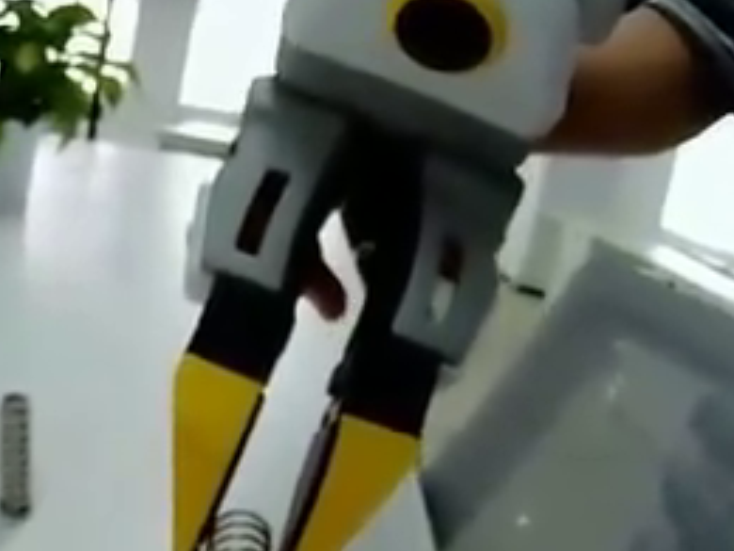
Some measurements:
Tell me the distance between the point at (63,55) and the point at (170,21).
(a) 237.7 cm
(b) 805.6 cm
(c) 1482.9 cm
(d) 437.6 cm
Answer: (d)
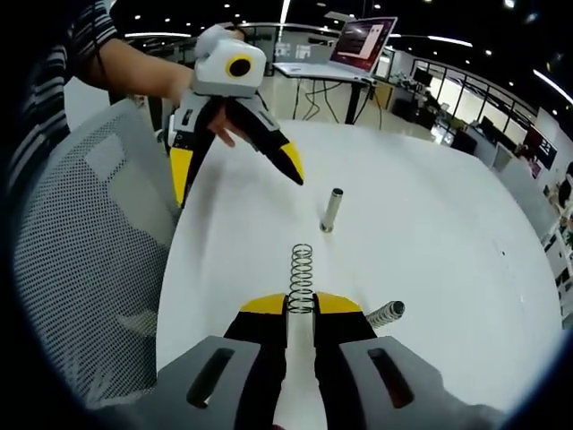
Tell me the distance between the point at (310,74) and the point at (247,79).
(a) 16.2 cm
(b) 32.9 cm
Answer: (b)
